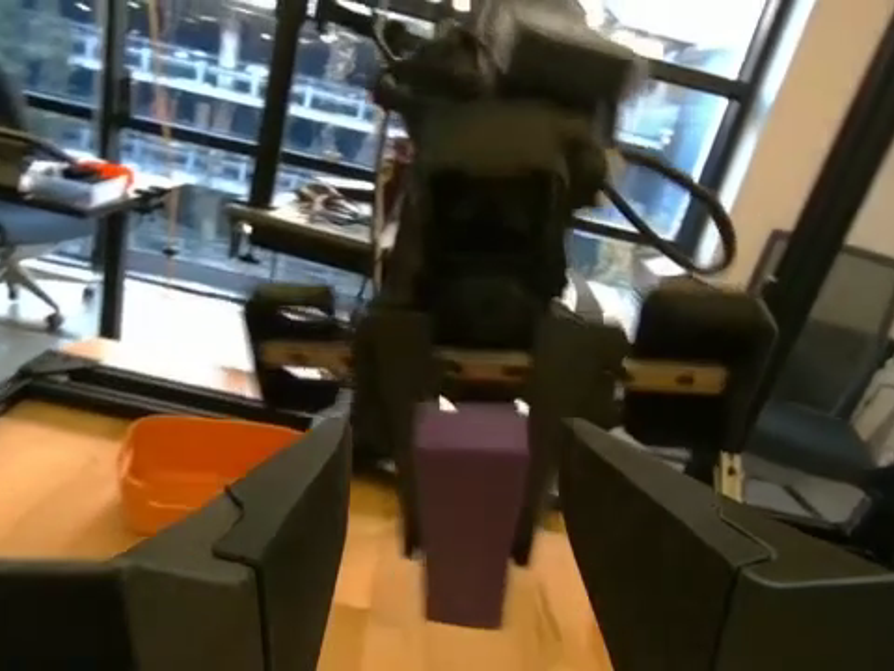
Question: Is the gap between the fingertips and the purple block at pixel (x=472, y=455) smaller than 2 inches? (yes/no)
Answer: Yes.

